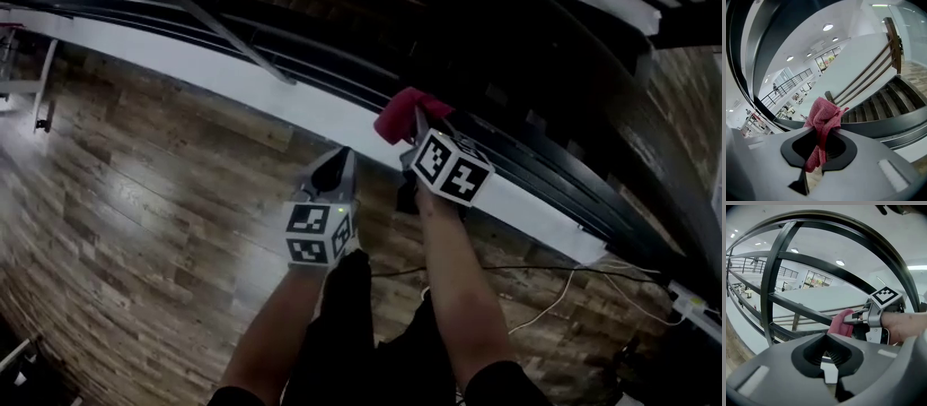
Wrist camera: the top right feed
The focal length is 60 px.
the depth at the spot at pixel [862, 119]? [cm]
I'd estimate 124.3 cm.

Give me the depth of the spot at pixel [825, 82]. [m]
Its depth is about 1.542 m.

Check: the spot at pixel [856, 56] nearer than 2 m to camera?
yes

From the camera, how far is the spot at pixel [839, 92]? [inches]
64.2 in or so.

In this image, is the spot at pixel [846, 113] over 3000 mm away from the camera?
no

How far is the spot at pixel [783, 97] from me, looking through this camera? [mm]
About 3442 mm from the camera.

